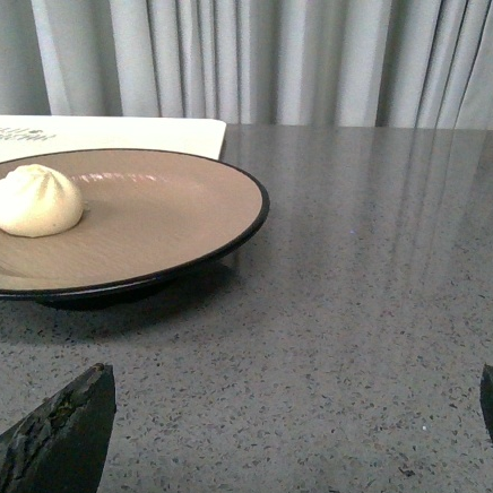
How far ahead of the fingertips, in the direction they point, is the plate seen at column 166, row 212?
The plate seen at column 166, row 212: 23.6 cm.
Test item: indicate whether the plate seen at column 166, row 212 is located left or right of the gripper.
Left, as far as I can tell.
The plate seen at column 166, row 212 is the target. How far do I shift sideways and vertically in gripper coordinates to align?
Shift 7.1 cm left and 5.5 cm down.
